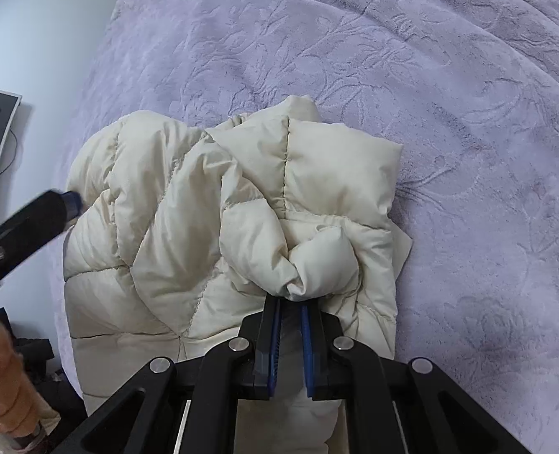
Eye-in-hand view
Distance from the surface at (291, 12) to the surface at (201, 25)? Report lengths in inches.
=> 5.3 inches
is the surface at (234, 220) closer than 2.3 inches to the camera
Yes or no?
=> no
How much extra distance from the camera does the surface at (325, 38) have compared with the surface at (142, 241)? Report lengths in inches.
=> 1.4 inches
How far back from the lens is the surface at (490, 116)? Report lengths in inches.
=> 3.9 inches
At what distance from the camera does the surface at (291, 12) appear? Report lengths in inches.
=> 7.0 inches
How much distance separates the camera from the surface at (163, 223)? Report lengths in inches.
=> 4.6 inches
